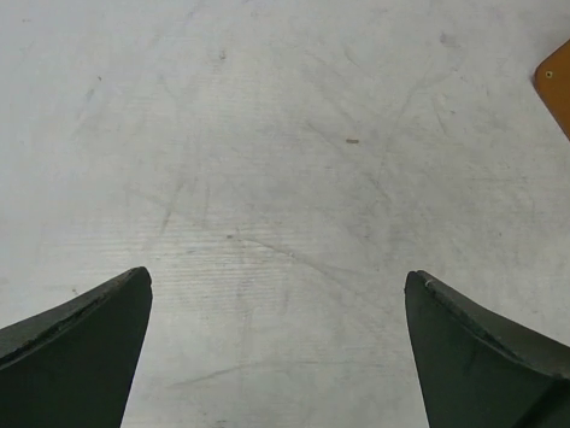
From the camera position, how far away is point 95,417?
11.0 centimetres

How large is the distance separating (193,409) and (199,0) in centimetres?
31.5

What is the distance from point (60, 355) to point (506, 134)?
0.39 meters

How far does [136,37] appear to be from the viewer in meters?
0.38

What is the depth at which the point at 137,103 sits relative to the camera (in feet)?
1.20

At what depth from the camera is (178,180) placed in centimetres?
35.5

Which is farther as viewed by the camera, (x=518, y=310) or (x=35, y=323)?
(x=518, y=310)

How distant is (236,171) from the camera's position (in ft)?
1.19

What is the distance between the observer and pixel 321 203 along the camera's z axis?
1.191 feet

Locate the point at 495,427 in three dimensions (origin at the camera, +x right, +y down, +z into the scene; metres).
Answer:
(0.038, 0.038, 0.082)

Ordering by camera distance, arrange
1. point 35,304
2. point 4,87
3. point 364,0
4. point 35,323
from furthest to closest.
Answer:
point 364,0
point 4,87
point 35,304
point 35,323

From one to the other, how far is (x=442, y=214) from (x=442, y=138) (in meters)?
0.06

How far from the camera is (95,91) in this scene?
1.194ft

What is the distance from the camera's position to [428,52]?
40.2cm

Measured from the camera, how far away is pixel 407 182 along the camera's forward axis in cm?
37.4

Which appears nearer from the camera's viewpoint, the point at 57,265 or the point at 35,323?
the point at 35,323

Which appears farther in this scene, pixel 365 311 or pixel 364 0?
pixel 364 0

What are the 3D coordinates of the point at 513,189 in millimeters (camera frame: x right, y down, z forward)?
(188, -20, 383)

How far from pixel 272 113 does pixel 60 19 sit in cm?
18.0

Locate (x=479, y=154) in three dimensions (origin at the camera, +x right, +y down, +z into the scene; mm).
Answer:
(160, -49, 386)

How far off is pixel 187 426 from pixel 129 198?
165mm

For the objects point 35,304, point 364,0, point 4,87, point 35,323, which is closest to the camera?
point 35,323

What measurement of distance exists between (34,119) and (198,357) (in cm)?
21.2
